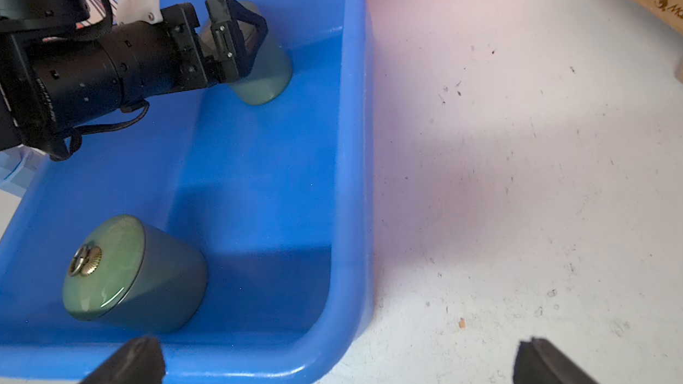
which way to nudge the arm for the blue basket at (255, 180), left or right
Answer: left
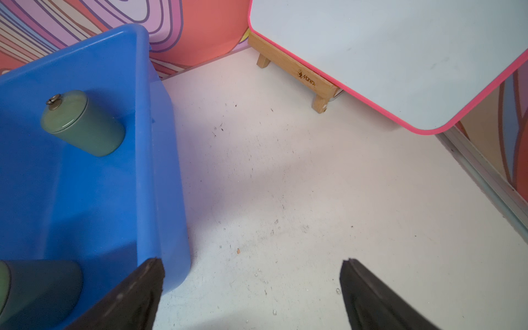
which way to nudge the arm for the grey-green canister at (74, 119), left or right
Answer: left
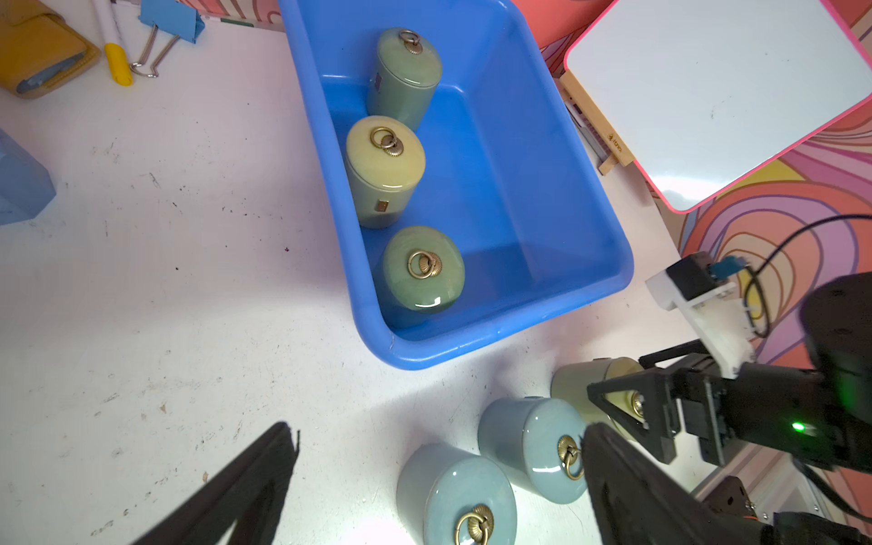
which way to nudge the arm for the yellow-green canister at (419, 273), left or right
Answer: left
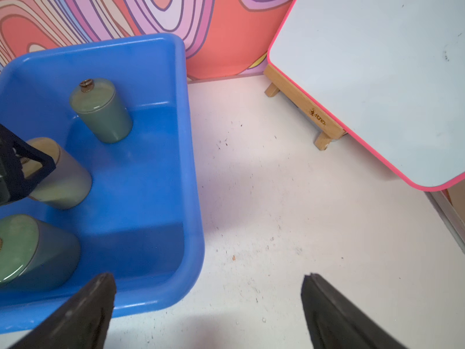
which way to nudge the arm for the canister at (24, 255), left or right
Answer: left
